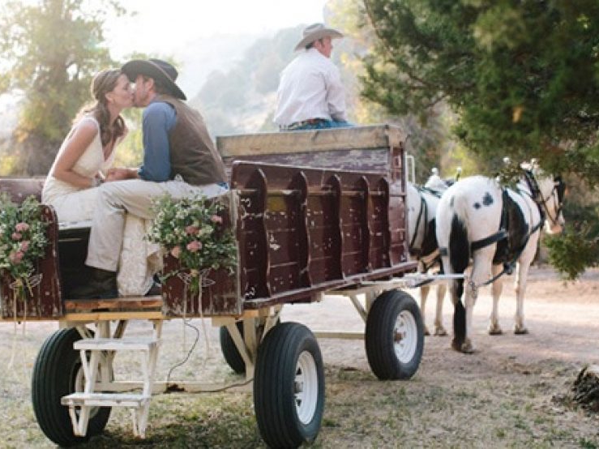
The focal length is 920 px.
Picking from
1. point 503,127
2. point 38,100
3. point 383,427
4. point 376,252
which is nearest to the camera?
point 503,127

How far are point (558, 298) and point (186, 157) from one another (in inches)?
463

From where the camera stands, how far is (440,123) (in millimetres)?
26203

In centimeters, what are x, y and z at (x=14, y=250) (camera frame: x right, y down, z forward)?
(-168, 15, 539)

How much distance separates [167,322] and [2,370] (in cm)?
476

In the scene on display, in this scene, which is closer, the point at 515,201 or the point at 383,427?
the point at 383,427

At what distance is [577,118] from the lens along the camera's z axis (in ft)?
17.4

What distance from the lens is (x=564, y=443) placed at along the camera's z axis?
5951mm

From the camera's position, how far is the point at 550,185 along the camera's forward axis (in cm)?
1181

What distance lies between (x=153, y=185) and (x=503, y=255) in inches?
221

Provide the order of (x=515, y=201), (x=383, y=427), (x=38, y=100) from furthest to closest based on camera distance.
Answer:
1. (x=38, y=100)
2. (x=515, y=201)
3. (x=383, y=427)

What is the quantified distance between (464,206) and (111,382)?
478 cm

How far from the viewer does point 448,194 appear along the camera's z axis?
9833 mm

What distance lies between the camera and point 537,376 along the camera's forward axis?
27.4 ft

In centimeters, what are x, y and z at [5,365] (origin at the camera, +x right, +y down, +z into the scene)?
(-304, 145, 946)

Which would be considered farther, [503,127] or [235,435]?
[235,435]

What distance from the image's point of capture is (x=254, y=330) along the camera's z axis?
6.06m

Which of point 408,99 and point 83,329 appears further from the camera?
point 408,99

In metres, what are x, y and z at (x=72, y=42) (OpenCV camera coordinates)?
(-7.04, -5.64, 28.39)

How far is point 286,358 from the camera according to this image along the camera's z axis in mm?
5597

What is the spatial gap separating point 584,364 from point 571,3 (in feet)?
18.3

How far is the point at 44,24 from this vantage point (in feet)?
93.0

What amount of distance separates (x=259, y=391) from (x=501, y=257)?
537cm
